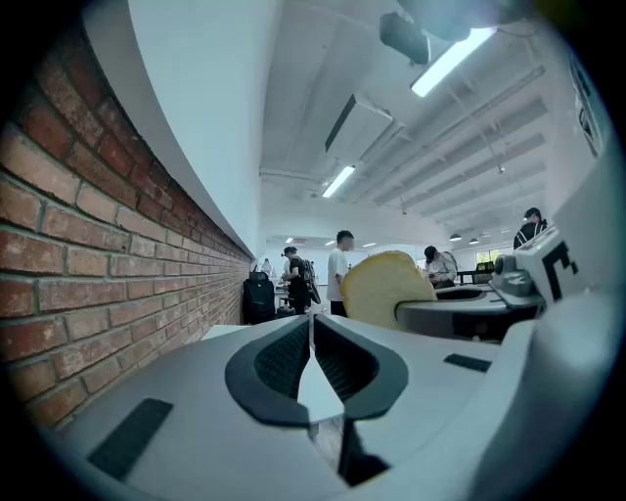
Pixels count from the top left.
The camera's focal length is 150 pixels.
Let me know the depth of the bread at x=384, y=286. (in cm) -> 14.8 cm.
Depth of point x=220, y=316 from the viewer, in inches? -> 39.9 in.
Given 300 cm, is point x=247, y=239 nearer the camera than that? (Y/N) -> Y.
